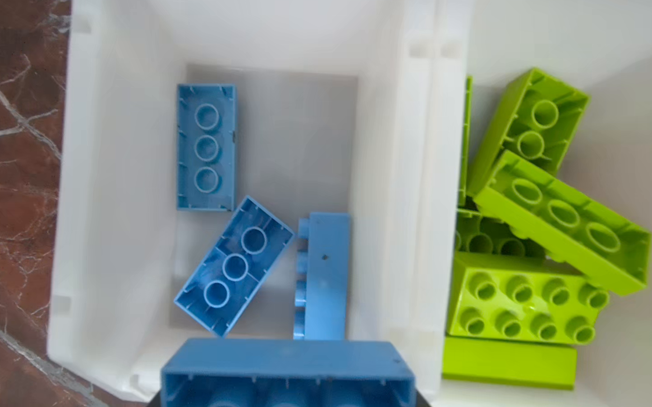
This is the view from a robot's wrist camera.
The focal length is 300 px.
How much distance separates the camera from the surface at column 401, row 269? Answer: 4.0 inches
Which sits in front relative to the camera, the bin at column 100, row 192 or the surface at column 252, row 388? Answer: The surface at column 252, row 388
Say how far the bin at column 100, row 192 is from the surface at column 53, row 31. Answer: 5.6 inches
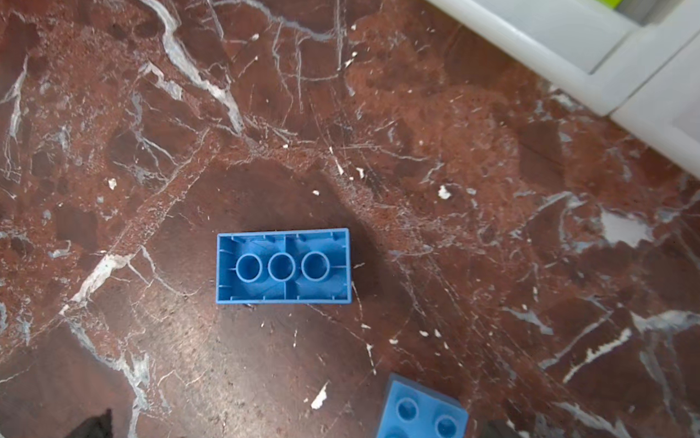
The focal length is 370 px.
How much distance separates the camera from the floor at column 283, row 267? Answer: 6.9 inches
Say how far the floor at column 283, row 267 is from the surface at column 360, row 89. Answer: 4.0 inches
